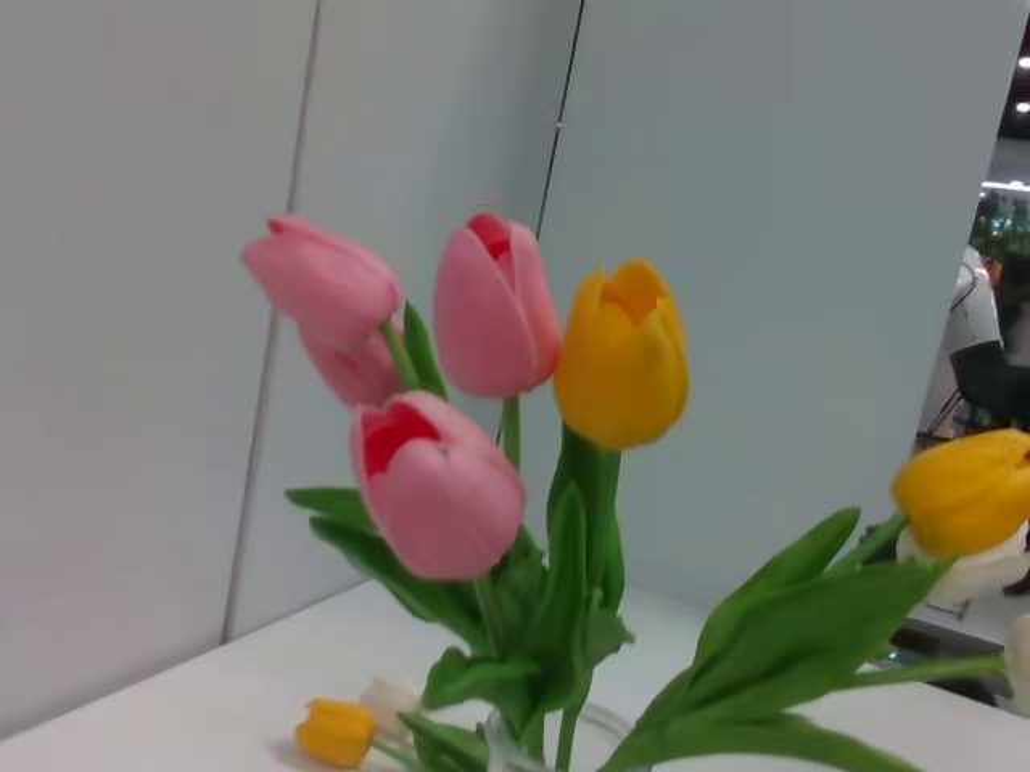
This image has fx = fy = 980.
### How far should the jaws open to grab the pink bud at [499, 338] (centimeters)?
3.0 cm

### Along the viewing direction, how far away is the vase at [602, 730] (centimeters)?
35.9 cm

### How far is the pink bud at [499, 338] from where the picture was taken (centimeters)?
24.7 cm

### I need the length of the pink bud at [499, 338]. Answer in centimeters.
4.7 cm

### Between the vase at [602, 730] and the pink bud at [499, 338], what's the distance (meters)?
0.180 m

